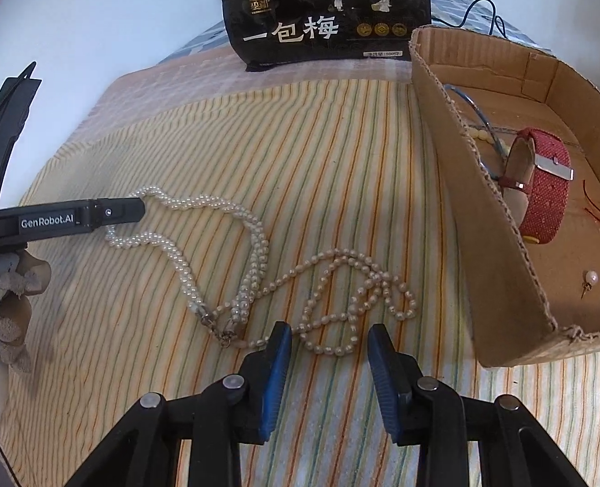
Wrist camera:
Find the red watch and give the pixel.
(546, 185)
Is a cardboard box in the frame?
yes
